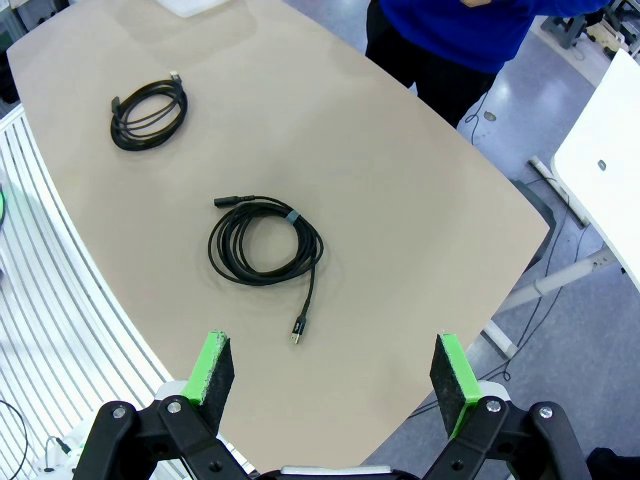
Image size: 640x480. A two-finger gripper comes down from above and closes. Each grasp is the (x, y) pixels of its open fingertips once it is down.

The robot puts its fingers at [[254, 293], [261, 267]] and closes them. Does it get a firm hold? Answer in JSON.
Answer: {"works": true}

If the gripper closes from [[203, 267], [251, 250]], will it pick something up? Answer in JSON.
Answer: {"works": true}

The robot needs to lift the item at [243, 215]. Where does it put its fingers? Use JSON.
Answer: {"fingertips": [[200, 246], [252, 243]]}

